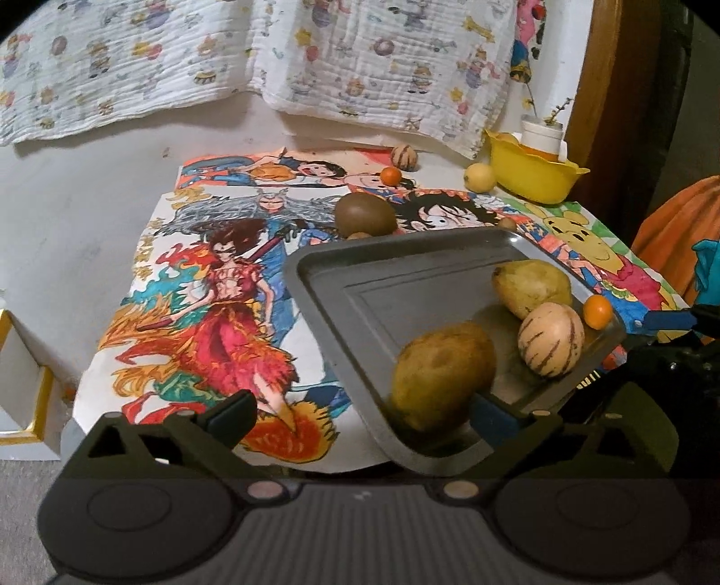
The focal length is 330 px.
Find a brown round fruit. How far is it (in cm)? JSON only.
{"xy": [358, 212], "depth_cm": 31.7}
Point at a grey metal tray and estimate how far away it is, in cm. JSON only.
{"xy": [366, 297], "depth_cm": 25.9}
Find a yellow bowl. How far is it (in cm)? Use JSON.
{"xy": [543, 181], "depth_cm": 51.3}
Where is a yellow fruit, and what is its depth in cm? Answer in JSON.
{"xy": [448, 364], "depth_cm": 15.6}
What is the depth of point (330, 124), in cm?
50.2
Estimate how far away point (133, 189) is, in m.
0.464
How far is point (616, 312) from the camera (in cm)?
29.0
